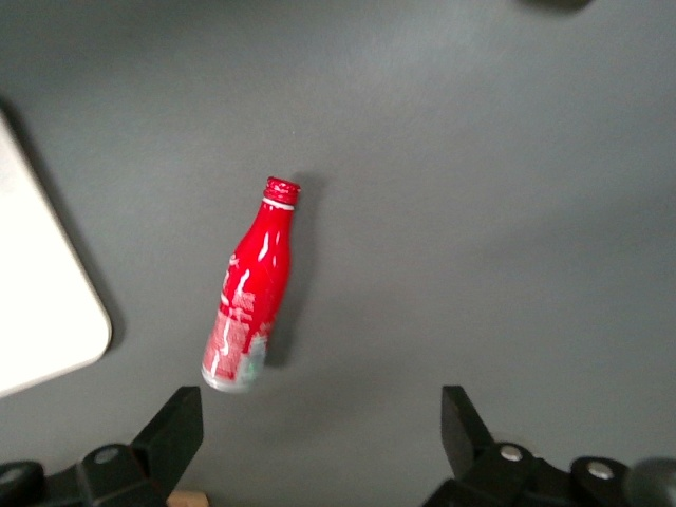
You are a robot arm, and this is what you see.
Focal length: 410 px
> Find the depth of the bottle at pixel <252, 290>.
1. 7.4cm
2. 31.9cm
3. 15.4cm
2
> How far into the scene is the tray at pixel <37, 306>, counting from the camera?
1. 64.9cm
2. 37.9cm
2
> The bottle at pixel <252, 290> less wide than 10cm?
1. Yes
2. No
1
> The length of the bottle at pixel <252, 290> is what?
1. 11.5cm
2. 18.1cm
2
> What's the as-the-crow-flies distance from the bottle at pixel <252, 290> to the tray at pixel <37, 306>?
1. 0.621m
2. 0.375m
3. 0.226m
3
